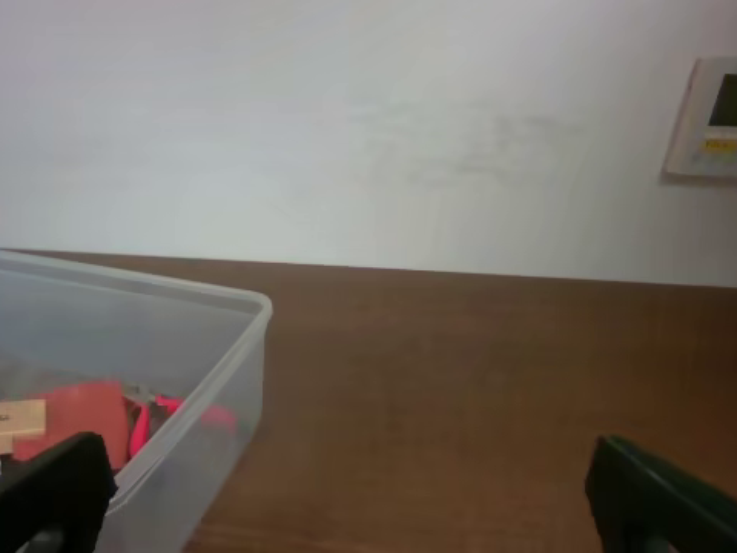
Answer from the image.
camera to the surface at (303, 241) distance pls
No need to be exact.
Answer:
25 in.
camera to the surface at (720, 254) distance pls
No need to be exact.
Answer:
24 in.
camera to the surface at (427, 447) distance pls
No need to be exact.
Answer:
14 in.
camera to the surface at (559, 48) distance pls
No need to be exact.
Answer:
20 in.
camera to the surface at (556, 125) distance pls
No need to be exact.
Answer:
22 in.
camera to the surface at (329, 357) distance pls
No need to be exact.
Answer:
18 in.
